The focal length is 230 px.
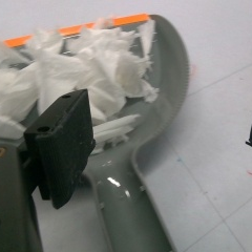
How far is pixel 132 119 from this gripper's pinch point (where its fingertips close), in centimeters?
5.6

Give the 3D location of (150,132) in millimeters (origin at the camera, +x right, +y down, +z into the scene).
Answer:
(18, 5, 161)

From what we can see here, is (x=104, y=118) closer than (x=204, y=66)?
Yes

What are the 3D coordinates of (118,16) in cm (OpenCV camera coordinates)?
(-0.7, -11.1, 23.2)

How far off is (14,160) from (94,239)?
9.0 centimetres

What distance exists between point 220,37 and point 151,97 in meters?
0.108

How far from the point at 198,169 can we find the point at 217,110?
2.15 inches

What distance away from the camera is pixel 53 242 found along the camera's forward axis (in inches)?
5.51

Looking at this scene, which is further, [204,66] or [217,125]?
[204,66]

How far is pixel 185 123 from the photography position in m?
0.174

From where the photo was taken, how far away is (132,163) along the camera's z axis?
151mm

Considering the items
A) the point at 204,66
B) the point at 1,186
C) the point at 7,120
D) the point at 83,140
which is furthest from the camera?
the point at 204,66

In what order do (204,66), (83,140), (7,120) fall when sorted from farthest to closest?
(204,66) → (7,120) → (83,140)

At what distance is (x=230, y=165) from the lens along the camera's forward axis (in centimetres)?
15.7

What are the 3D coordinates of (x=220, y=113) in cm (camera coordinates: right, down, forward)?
(7.7, -1.0, 17.8)

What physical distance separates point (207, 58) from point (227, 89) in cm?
3.9

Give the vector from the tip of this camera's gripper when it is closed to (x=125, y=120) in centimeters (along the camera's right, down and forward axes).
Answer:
(-2.0, 0.1, 5.1)

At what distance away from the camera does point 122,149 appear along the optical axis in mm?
158

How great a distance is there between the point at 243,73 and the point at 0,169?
201 millimetres

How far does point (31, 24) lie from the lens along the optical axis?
226mm

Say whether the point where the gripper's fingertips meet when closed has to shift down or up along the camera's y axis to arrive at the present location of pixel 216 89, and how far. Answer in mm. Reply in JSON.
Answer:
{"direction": "up", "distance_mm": 27}

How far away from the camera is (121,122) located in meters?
0.156

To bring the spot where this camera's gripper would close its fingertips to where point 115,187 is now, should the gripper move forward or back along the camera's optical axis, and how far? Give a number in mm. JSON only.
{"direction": "forward", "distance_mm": 42}

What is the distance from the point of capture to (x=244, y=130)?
0.557ft

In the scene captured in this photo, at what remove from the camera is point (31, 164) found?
7.7 centimetres
